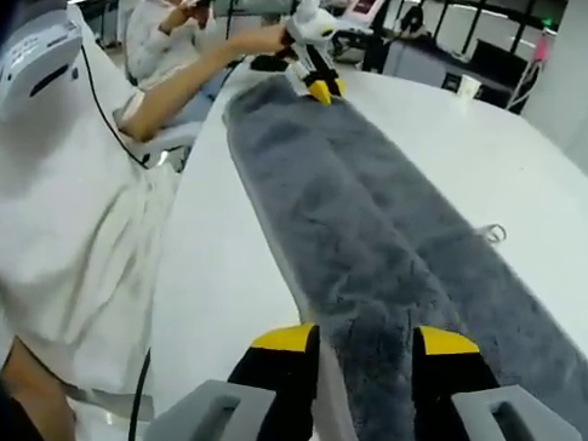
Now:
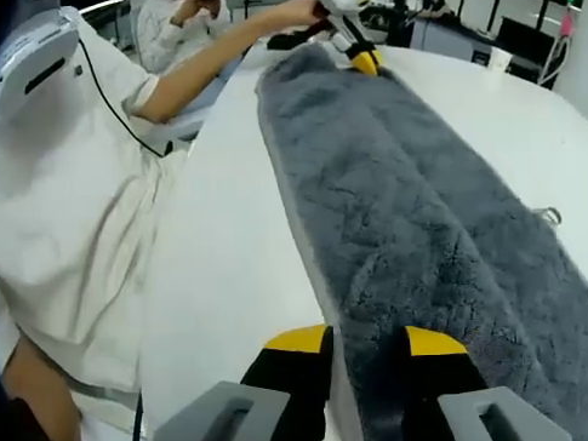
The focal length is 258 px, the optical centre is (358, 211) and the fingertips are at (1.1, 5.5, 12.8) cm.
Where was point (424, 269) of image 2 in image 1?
[384, 285]
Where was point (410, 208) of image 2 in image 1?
[370, 236]
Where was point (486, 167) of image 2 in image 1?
[436, 194]
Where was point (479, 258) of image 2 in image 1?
[430, 275]
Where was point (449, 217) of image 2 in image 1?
[401, 242]
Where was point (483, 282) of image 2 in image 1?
[434, 295]
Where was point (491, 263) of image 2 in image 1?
[440, 278]
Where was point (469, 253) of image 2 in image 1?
[422, 271]
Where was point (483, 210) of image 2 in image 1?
[431, 233]
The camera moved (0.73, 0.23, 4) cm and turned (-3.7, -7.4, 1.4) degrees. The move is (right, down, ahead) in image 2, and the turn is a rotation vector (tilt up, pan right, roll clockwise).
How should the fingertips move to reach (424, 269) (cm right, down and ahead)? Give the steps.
Match in image 1: (384, 285)
Lens distortion: small
With the camera's turn undone = (384, 285) rotated by (3.7, 7.4, -1.4) degrees = (419, 268)
Disparity in x = 419 − 424 = -5 px, too small to triangulate
Estimated depth ≈ 14.0 cm
Right of the camera ≈ 3.8 cm
Down from the camera ≈ 3.3 cm
Offset = (right, down, depth) − fingertips = (3.8, 3.3, 14.0) − (1.1, 5.5, 12.8) = (2.7, -2.2, 1.2) cm
If I closed now, would that point be between the fingertips? no
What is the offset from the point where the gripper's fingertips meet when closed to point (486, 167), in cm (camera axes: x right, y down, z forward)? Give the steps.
Match in image 1: (436, 194)
Lens distortion: noticeable, but triangulation still works here
With the camera's turn undone = (436, 194) rotated by (3.7, 7.4, -1.4) degrees = (474, 173)
Disparity in x = 474 − 486 = -12 px
Pixels from centre = 474 − 358 = 116 px
Depth = (focal length × move right − pixels from centre × move ahead) / disparity = (258 × 0.73 − 116 × 4) / (-12) = (188.34 − 464) / (-12) = -275.66 / (-12) = 23.0 cm
Right of the camera ≈ 12.7 cm
Down from the camera ≈ -4.4 cm
Offset = (right, down, depth) − fingertips = (12.7, -4.4, 23.0) − (1.1, 5.5, 12.8) = (11.6, -9.9, 10.2) cm
If I closed now, would that point be between the fingertips? no
